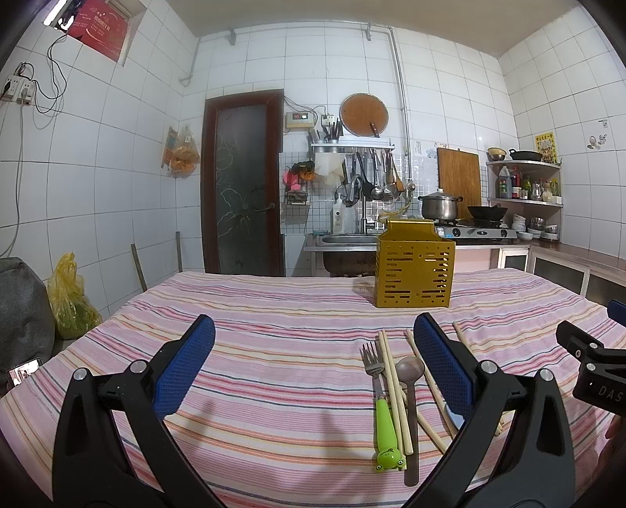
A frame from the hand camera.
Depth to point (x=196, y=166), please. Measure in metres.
1.657 m.
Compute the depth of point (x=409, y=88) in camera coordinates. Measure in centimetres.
153.6 cm.
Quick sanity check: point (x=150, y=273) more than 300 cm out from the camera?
No.
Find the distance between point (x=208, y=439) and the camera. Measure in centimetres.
14.3 cm.
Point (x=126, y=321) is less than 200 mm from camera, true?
No.
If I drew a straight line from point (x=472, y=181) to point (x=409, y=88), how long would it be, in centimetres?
92.2 cm.
